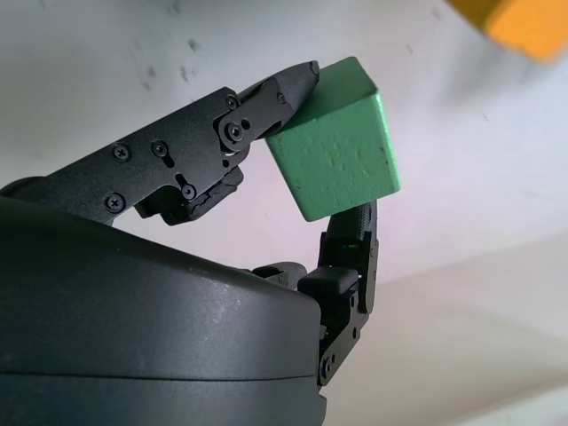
(1) Need to know the nearer one: the surface at (36, 78) or the surface at (530, 89).
Solution: The surface at (36, 78).
(2) i need the depth for the surface at (215, 34)
Say it as you would aloud.
Solution: Nineteen centimetres.
(3) Compute the depth of the surface at (391, 116) in camera coordinates. Say it as you would aloud.
Solution: Twenty-seven centimetres.
(4) How far away from the viewer does the surface at (461, 359) sit? Say it as you would aloud.
Solution: Fifty-six centimetres.
(5) Give me the range from the camera to the surface at (70, 74). Say it as you would aloud.
Solution: Nineteen centimetres.
(6) Camera distance of the surface at (538, 87)? Say it as you would aloud.
Solution: Twenty-nine centimetres.
